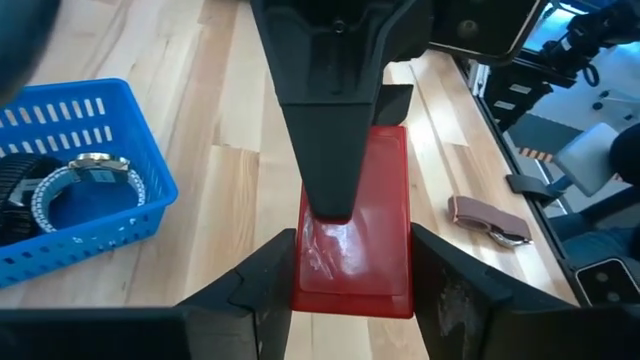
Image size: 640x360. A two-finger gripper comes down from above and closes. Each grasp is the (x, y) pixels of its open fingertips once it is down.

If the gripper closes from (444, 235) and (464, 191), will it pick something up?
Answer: Yes

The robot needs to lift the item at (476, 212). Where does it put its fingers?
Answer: [[469, 194], [511, 264]]

